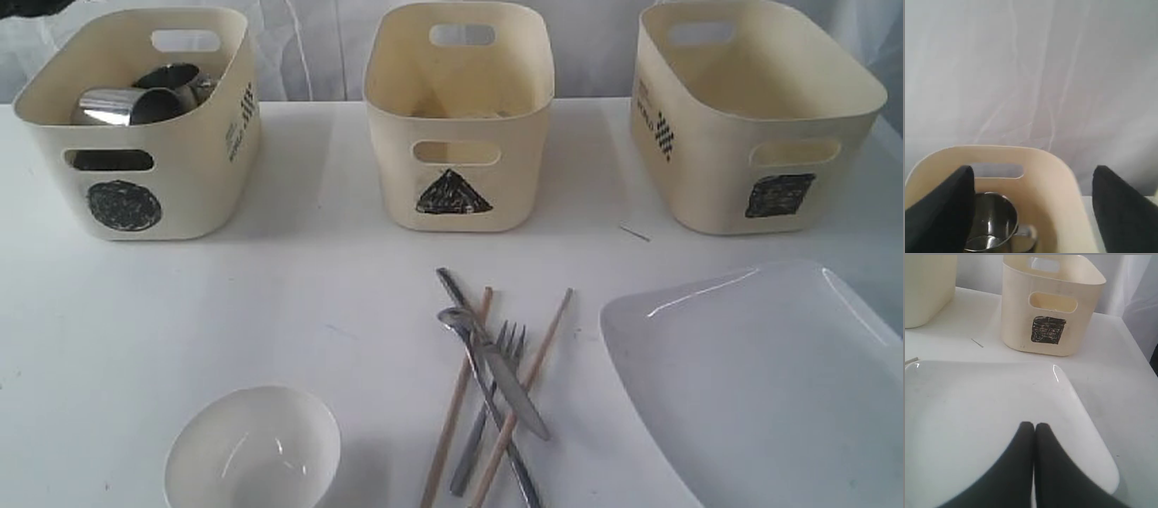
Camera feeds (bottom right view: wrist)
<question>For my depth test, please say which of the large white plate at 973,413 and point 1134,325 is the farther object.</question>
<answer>point 1134,325</answer>
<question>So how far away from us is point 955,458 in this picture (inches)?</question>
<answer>11.6 inches</answer>
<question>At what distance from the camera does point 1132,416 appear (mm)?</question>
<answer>398 millimetres</answer>
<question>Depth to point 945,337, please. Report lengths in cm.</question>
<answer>49.3 centimetres</answer>
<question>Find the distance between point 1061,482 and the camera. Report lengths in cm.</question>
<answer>7.1 centimetres</answer>
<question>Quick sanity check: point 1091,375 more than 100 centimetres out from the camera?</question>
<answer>no</answer>
